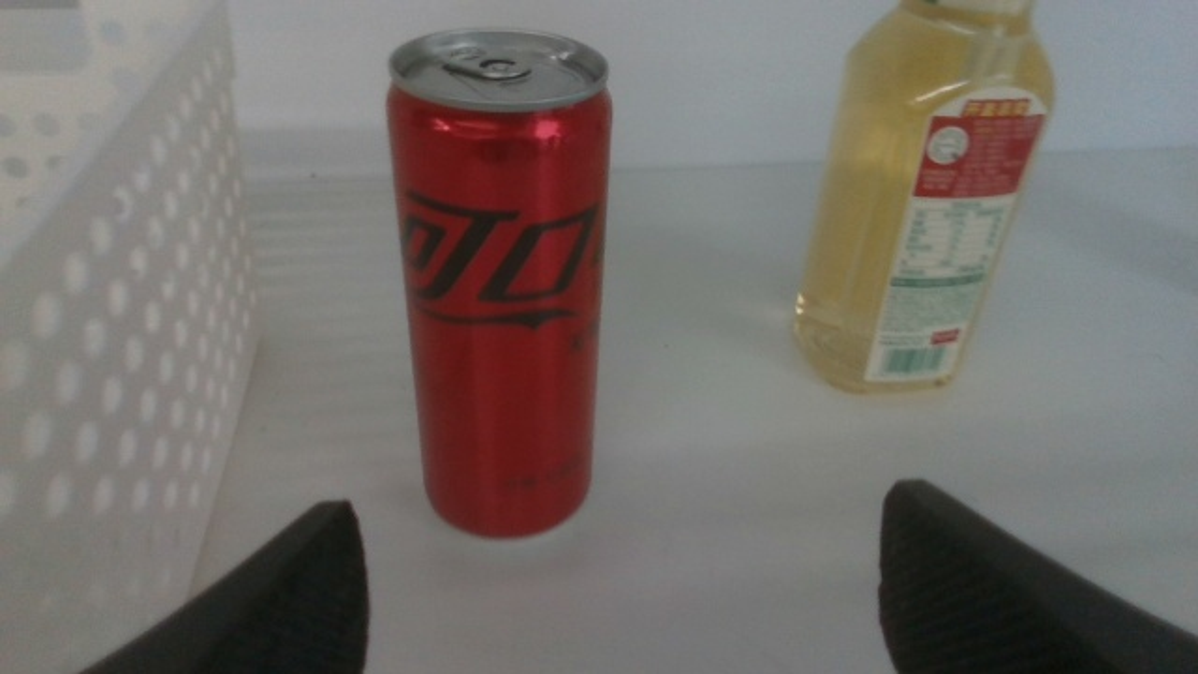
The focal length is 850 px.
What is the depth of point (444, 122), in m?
0.192
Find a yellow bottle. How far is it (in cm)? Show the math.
Location: (929, 206)
Opposite edges: (827, 172), (1015, 211)
Size in the image = √((1015 − 827)² + (211 − 172)²) = 192 px
True size ≈ 6.6 cm
Distance from the camera = focal length × true size / size in the image = 850 × 6.6 / 192 = 29.2 cm
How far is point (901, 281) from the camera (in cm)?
30.8
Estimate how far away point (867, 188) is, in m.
0.300
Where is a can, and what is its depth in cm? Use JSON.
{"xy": [500, 281], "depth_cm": 21.3}
